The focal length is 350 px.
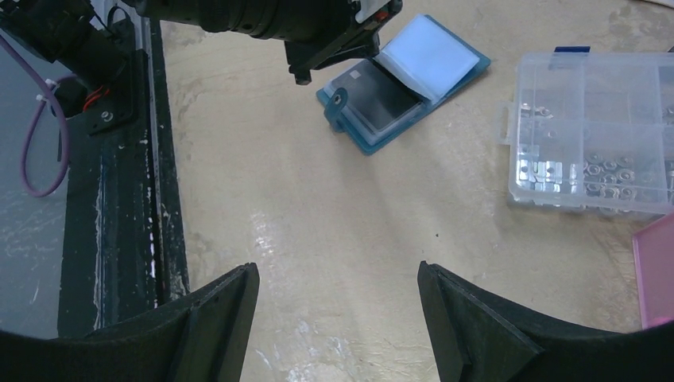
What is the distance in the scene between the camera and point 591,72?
0.284m

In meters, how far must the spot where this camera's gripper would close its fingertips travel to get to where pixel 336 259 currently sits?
0.174

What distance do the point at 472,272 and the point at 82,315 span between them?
0.385m

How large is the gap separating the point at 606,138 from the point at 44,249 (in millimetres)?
574

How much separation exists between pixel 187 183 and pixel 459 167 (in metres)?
0.295

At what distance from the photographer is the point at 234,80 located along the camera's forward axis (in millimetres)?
437

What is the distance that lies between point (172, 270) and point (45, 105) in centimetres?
35.9

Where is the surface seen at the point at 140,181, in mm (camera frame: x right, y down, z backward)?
(-240, -16, -405)

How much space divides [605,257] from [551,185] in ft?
0.250

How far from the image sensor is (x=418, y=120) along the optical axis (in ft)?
1.151

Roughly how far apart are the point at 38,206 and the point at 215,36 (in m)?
0.314

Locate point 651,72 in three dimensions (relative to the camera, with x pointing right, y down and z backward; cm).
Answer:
(24.7, -9.8, -27.3)

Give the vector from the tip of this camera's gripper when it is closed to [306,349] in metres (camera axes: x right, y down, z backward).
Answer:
(-0.029, 0.096, -0.148)

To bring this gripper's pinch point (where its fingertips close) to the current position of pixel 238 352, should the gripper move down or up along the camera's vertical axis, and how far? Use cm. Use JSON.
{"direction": "down", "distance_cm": 1.8}

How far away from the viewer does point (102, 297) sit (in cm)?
35.3

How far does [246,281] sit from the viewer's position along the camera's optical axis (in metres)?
0.129

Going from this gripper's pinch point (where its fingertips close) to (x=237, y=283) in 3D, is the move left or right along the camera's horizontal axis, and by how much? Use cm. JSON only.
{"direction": "left", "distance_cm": 3.4}

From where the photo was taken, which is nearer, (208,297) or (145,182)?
(208,297)

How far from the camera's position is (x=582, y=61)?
28.8cm

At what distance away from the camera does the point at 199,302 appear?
9.3cm

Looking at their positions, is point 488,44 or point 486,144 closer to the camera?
point 486,144

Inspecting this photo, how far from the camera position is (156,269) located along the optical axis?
0.357 m

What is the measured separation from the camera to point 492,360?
7.8cm

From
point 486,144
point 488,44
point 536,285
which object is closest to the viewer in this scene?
point 536,285

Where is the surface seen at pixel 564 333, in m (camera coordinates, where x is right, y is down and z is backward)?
(0.042, 0.026, -0.064)

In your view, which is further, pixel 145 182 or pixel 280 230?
pixel 145 182

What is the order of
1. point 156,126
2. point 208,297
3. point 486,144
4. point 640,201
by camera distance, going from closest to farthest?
point 208,297
point 640,201
point 486,144
point 156,126
